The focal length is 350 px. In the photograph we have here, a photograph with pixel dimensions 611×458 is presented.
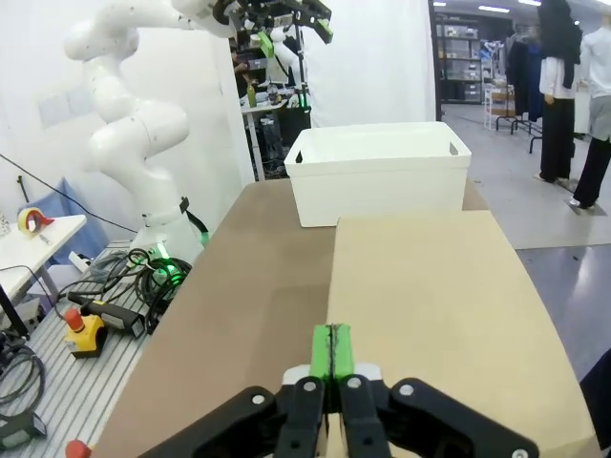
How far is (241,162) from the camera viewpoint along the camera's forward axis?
6.322 ft

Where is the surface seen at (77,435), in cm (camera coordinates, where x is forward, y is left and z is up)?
(44.8, 40.5, -35.4)

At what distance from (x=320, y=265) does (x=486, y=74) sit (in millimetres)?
6067

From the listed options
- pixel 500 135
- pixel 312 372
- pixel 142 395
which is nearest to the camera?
pixel 312 372

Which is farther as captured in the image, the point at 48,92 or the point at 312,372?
the point at 48,92

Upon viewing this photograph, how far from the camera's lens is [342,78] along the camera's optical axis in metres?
2.42

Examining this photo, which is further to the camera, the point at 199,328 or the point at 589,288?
the point at 589,288

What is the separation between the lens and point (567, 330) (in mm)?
1398

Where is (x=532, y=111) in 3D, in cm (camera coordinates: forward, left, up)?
(399.7, -329.5, 183.2)

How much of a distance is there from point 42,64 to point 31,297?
4.665 feet

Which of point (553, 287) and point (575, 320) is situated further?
point (553, 287)

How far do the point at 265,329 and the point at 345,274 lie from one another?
0.17 m

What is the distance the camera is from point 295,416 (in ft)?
0.30

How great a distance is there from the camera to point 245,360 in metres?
0.43

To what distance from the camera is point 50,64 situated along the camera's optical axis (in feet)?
4.97

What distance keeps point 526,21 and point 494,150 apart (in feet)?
11.70

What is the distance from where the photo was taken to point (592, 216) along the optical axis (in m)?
2.19

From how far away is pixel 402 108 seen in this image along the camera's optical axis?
248.5cm

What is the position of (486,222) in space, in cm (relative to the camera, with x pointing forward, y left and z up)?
(40.8, -23.7, 1.9)

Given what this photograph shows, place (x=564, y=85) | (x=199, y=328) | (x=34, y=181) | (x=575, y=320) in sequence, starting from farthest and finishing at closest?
(x=564, y=85), (x=34, y=181), (x=575, y=320), (x=199, y=328)

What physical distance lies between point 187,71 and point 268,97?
158.1 cm

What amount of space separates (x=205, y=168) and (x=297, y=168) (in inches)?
55.18

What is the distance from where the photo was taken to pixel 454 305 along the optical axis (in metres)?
0.30
